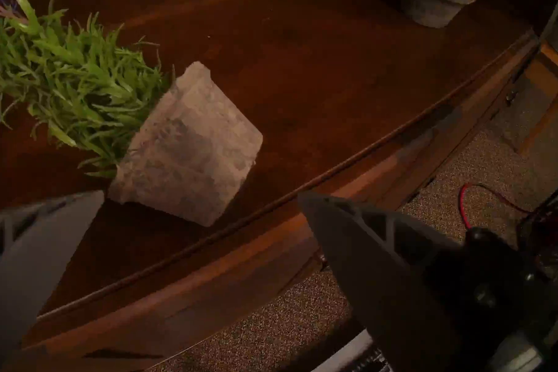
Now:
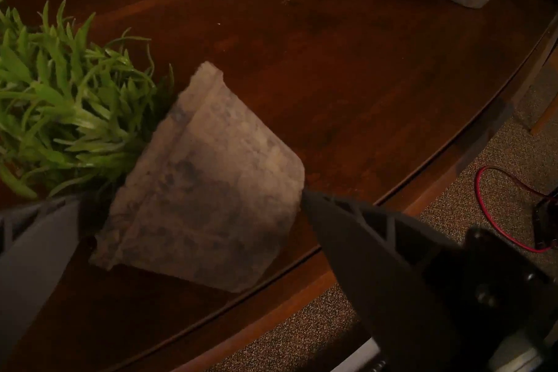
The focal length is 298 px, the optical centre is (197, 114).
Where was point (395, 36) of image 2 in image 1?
[355, 49]
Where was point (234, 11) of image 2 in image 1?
[222, 26]
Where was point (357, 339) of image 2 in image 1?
[338, 343]
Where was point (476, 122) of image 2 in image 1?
[420, 120]
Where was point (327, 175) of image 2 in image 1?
[284, 153]
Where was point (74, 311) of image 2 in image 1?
[81, 244]
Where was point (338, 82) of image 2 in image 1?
[301, 84]
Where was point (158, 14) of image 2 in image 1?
[158, 25]
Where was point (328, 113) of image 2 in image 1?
[289, 107]
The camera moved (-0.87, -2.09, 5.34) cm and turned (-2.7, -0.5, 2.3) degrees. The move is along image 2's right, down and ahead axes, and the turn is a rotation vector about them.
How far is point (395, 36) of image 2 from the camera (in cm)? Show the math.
Match in image 1: (355, 49)
Lens distortion: too large to triangulate
Estimated depth ~ 25.7 cm
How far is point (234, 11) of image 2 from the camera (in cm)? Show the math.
Match in image 1: (222, 26)
Lens distortion: small
With the camera's turn undone = (222, 26) rotated by (2.7, 0.5, -2.3) degrees = (221, 9)
Shift in x = 221 - 234 = -13 px
Pixels from centre = 221 - 197 = 24 px
Depth = (focal length * move right - pixels from centre * move ahead) / shift = (298 * (-0.87) - 24 * 5.34) / (-13) = (-259.26 - 128.16) / (-13) = -387.42 / (-13) = 29.8 cm
